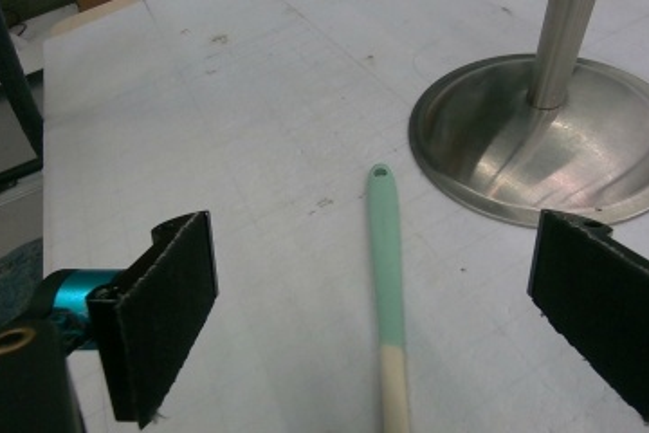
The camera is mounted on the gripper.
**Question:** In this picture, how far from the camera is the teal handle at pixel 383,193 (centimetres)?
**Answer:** Looks like 21.3 cm.

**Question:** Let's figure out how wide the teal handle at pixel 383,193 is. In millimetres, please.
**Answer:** About 14 mm across.

